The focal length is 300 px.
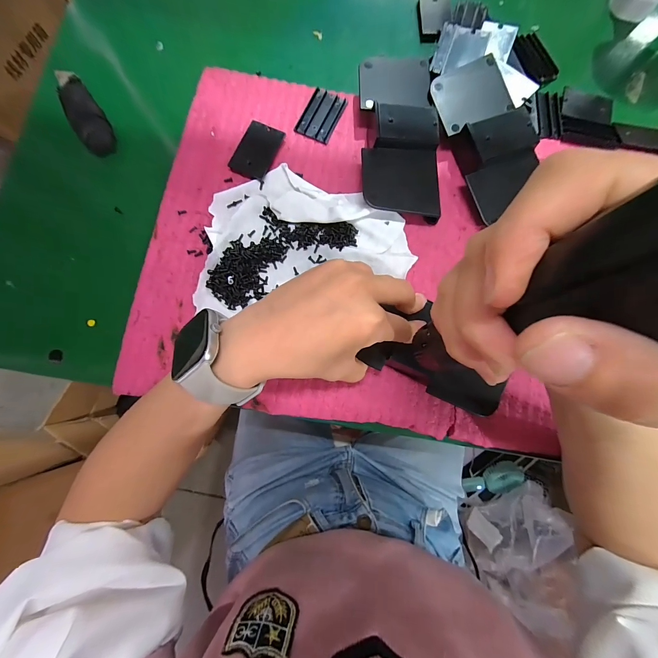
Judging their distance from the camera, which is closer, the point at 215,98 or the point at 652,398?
the point at 652,398

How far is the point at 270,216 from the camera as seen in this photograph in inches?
11.04

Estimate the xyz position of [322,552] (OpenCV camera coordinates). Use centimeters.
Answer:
(-0.6, 21.1, 28.2)

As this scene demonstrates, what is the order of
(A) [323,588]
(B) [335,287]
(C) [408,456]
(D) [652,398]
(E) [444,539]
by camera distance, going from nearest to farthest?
(D) [652,398]
(B) [335,287]
(A) [323,588]
(E) [444,539]
(C) [408,456]

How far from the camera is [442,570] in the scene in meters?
0.259

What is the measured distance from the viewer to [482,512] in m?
0.713

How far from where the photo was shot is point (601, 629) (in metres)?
0.187

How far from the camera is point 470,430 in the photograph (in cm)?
26.0

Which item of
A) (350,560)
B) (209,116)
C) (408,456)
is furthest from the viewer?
(408,456)

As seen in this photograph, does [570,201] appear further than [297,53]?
No

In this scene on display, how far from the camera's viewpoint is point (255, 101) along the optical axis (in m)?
0.303

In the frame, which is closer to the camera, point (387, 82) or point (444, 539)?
point (387, 82)

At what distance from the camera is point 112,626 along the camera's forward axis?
0.172 meters

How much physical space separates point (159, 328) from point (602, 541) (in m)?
0.390

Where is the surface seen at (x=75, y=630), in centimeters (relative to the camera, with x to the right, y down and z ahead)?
(-13.5, 16.1, 15.9)

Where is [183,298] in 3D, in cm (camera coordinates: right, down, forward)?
(-13.2, -2.8, 27.1)

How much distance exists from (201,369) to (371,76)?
1.014 ft

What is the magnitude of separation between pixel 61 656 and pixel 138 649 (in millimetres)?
44

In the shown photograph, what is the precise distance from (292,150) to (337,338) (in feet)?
0.715

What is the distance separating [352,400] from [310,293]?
4.68 inches

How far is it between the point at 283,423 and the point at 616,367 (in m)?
0.488

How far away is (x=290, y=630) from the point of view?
0.641 feet

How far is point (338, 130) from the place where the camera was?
0.985 ft
